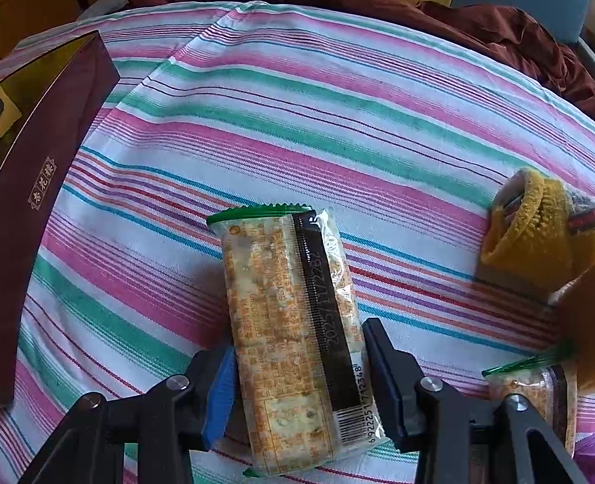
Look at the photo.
Looking through the camera, the striped bench located at (360, 97) is about 19 centimetres away.
Looking through the camera, the knitted sock located at (533, 235) is about 11 centimetres away.
The depth of the cracker packet located at (291, 334) is 10 centimetres.
Depth-wise, pixel (536, 113) exceeds pixel (361, 355) by 10 centimetres.
Straight-line distance, pixel (246, 70) to the cracker packet located at (291, 334): 19 centimetres.
From pixel (440, 408) to the striped bench located at (360, 97) it is 19 centimetres.
Looking through the camera, pixel (275, 163) is about 16 centimetres away.
